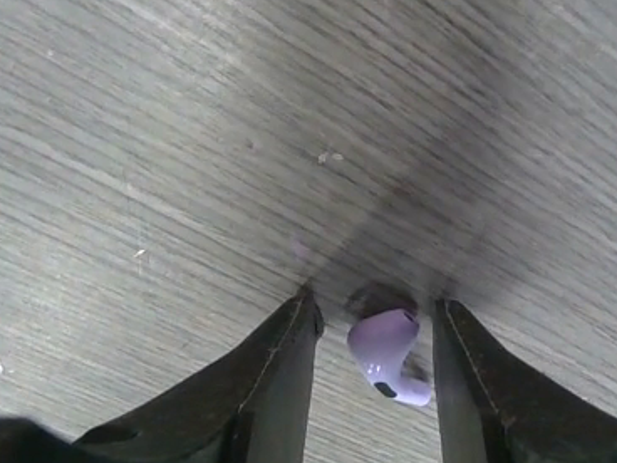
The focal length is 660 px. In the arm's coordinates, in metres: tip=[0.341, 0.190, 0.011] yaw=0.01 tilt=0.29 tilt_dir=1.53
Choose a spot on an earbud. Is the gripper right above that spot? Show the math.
Earbud: pixel (381, 341)
Going straight down, the gripper lands at: (371, 309)
Gap right in the picture ≈ 0.002 m
Gap up in the picture ≈ -0.002 m
Picture right, in the arm's axes = (cos(yaw), sin(yaw)) = (cos(0.01), sin(0.01)) = (1.000, 0.010)
Picture up, in the arm's axes = (-sin(yaw), cos(yaw)) = (-0.010, 1.000)
Move = gap right * picture right + gap up * picture up = 0.002 * (1.000, 0.010) + (-0.002) * (-0.010, 1.000) = (0.002, -0.002) m
Target = tip + move = (0.341, 0.190) + (0.002, -0.002) = (0.343, 0.188) m
Length of the move = sqrt(0.002^2 + (-0.002)^2) = 0.003 m
Lined up (within 0.02 m)? 0.003 < 0.02, so yes
